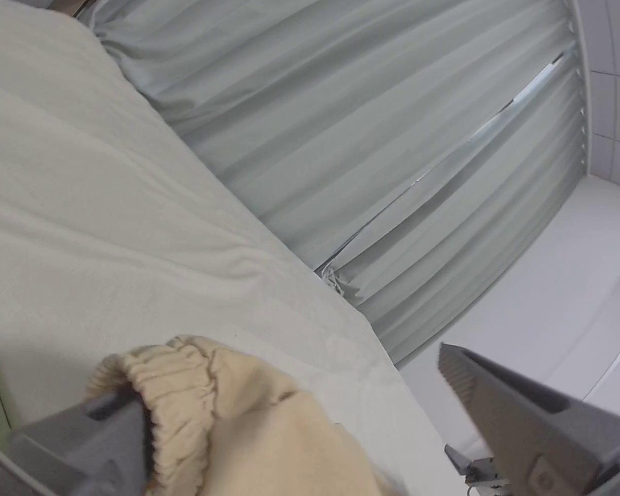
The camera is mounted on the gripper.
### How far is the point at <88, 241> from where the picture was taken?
Its depth is about 22.8 cm.

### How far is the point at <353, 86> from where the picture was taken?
Its depth is about 89.4 cm.

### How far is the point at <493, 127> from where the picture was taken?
Its depth is about 117.4 cm.

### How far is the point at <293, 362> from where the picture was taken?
Its depth is about 45.7 cm.

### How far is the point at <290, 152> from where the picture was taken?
Its depth is about 97.6 cm.

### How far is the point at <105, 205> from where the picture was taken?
Its depth is about 28.3 cm.

